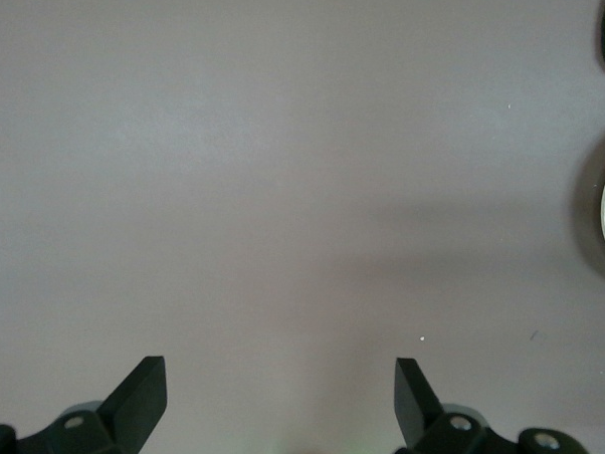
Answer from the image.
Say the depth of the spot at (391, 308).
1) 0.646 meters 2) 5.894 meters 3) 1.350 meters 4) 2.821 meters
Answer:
1)
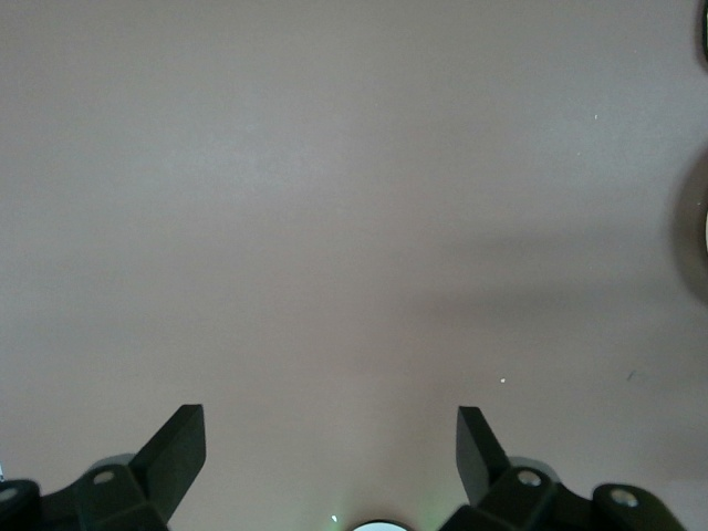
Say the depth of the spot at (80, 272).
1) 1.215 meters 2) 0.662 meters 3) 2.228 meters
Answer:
2)
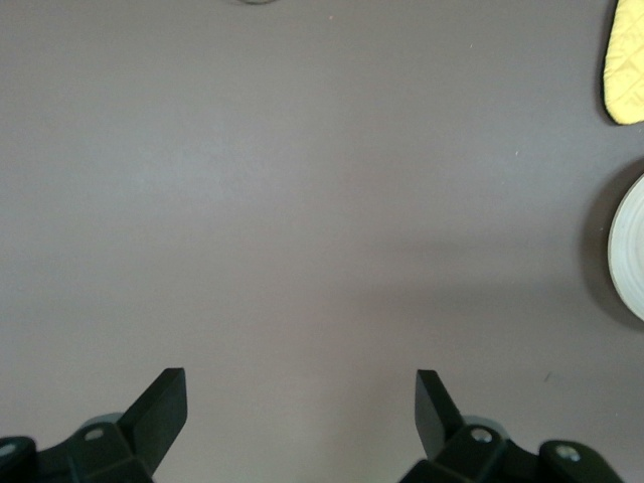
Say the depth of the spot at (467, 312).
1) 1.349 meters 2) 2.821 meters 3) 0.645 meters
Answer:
3)
